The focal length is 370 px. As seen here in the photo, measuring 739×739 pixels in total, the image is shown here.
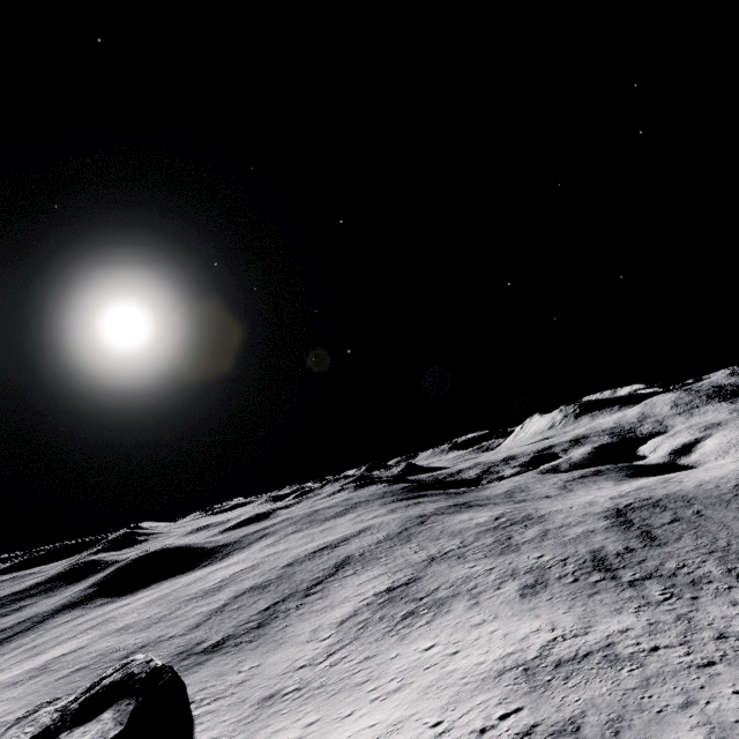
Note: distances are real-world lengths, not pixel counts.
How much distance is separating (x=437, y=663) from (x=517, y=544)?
2699 cm

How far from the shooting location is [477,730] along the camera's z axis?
16.7m

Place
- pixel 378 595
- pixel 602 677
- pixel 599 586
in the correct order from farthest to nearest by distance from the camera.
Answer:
pixel 378 595 → pixel 599 586 → pixel 602 677

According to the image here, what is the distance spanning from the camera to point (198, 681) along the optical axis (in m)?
38.6

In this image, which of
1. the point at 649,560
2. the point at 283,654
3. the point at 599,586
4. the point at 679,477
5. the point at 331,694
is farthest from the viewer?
the point at 679,477

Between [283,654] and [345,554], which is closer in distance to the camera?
[283,654]

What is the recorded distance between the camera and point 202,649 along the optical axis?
46656mm

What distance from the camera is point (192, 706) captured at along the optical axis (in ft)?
111

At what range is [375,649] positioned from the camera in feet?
106

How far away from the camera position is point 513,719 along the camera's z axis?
1673cm

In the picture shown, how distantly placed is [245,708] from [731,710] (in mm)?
32076

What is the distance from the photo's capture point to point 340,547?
2992 inches

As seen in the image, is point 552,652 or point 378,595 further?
point 378,595

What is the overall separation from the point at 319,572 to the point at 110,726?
4040 cm

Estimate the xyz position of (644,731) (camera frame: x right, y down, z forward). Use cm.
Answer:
(1063, 1397, 1426)

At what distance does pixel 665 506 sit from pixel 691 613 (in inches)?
1141

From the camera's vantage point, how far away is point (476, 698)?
1933 centimetres

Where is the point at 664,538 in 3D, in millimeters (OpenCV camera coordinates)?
(30341, 17397, 38000)

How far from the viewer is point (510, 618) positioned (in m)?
29.2

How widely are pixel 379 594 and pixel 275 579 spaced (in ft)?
103

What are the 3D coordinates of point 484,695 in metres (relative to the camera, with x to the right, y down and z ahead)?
(6.00, 17.05, 19.31)

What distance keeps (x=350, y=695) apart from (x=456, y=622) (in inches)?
431
